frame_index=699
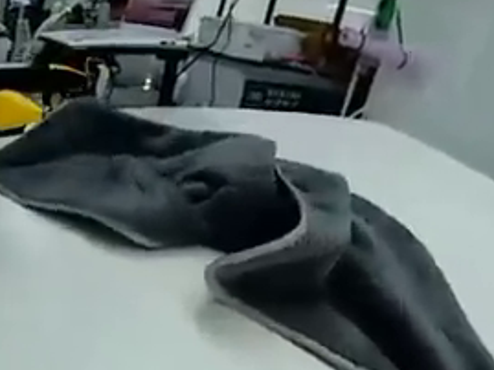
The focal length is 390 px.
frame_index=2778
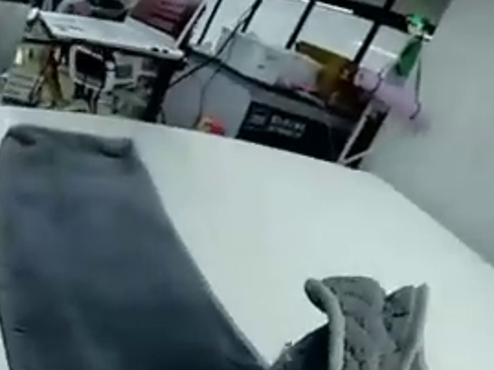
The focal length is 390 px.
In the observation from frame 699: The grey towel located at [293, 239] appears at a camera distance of 21.8 centimetres.
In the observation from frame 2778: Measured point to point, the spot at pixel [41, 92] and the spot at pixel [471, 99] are 314.2 centimetres apart.
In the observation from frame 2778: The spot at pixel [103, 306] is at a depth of 23.3 centimetres.
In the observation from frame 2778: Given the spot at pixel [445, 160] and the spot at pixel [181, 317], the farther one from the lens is the spot at pixel [445, 160].
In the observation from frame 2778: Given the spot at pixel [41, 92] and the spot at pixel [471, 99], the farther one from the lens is the spot at pixel [41, 92].
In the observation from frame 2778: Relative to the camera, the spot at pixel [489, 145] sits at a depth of 217.7 centimetres.
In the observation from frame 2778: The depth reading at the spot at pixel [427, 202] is 239.9 centimetres.
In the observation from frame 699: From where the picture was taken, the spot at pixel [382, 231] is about 29.4 centimetres away.
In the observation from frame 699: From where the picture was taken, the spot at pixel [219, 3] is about 499.0 centimetres away.
